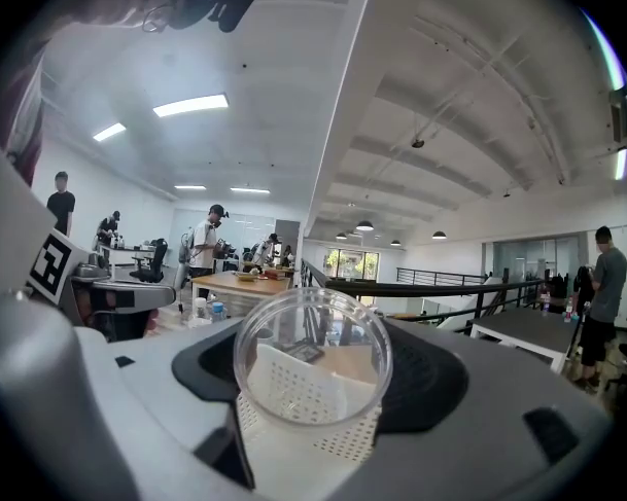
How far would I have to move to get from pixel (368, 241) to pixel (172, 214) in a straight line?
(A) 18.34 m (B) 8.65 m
B
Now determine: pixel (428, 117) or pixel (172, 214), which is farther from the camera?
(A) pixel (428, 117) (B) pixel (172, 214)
B
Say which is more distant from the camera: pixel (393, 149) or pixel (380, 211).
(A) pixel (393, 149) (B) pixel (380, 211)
B
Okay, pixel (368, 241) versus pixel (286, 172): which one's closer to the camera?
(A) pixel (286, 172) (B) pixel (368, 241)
A
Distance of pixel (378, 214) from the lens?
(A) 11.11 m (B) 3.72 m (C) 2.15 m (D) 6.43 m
D
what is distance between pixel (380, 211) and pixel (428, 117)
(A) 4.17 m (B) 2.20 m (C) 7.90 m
A
